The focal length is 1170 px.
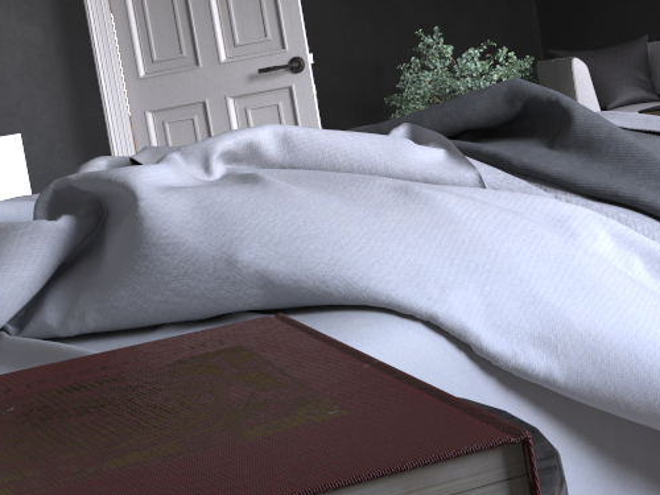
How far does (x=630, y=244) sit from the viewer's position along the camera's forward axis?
5.60 ft

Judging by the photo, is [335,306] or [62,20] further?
[62,20]

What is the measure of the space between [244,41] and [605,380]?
4240 mm

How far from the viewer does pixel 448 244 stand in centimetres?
156

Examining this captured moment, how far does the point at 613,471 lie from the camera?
5.77 feet

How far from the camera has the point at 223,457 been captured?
0.48m

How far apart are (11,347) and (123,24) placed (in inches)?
181

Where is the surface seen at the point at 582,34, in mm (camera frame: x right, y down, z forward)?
(1860, -1567, 8641)

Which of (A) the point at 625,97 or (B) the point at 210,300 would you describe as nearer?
(B) the point at 210,300

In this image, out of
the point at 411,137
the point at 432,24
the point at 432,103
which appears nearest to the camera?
the point at 411,137

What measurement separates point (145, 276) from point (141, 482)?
1014mm

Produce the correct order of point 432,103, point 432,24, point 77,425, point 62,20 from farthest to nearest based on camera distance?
point 432,24 → point 432,103 → point 62,20 → point 77,425

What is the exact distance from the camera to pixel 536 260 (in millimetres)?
1599

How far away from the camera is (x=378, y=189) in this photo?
1.66 m

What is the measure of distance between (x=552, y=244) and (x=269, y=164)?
45 centimetres

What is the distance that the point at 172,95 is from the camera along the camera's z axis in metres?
5.80

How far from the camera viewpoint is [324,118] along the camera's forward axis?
704cm

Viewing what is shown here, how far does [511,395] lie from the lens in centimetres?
157

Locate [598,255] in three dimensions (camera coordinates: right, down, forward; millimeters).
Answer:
(375, 10, 1661)

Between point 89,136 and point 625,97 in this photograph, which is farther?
point 625,97

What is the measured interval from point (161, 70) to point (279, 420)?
17.9ft

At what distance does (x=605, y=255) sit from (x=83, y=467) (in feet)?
4.19

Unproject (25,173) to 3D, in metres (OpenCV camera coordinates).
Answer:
(-1.24, -0.30, 4.72)
